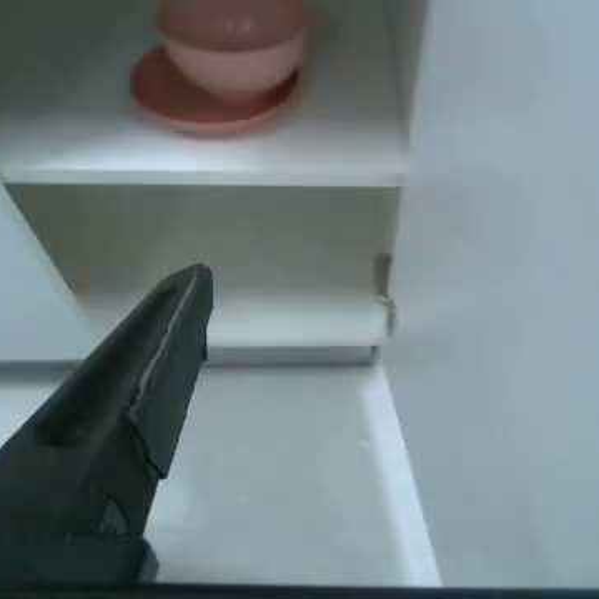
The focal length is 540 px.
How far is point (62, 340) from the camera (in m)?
0.66
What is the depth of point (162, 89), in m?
0.53
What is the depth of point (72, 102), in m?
0.54
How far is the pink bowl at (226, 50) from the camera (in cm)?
50.4
